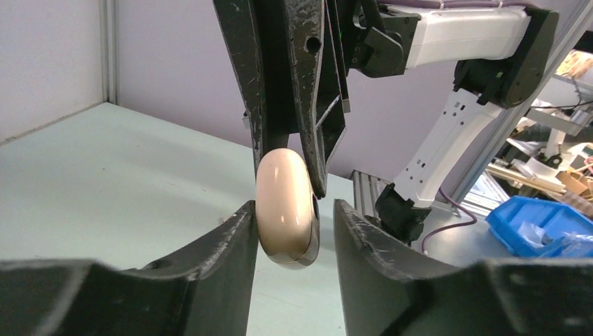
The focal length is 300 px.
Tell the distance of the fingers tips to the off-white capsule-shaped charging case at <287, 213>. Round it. 3 centimeters
